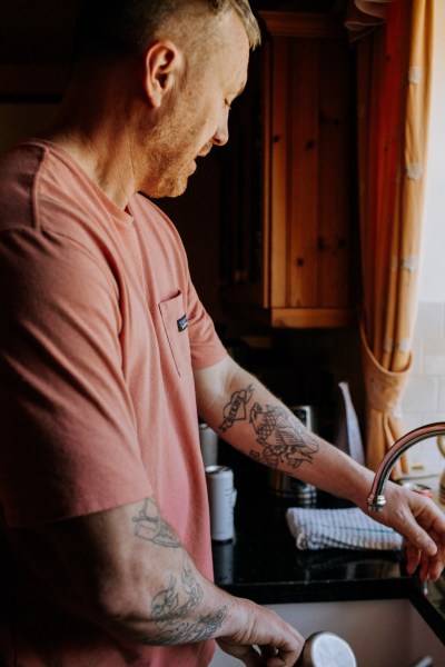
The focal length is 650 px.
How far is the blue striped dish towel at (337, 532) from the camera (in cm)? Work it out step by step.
Edge pixels: (290, 532), (399, 534)
Physical size ≈ 24.9 cm
Size in the image = sqrt((399 - 290)^2 + (534 - 532)^2) = 109 px
Depth = focal length * physical size / size in the image = 650 * 24.9 / 109 = 148.5 cm
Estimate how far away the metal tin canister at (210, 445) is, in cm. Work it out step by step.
Edge pixels: (204, 423), (209, 467)
Physical size ≈ 12.9 cm
Size in the image = sqrt((209 - 204)^2 + (467 - 423)^2) = 44 px
Depth = focal length * physical size / size in the image = 650 * 12.9 / 44 = 190.6 cm
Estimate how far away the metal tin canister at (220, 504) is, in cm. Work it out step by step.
Edge pixels: (218, 465), (225, 543)
Physical size ≈ 18.4 cm
Size in the image = sqrt((225 - 218)^2 + (543 - 465)^2) = 78 px
Depth = focal length * physical size / size in the image = 650 * 18.4 / 78 = 153.3 cm
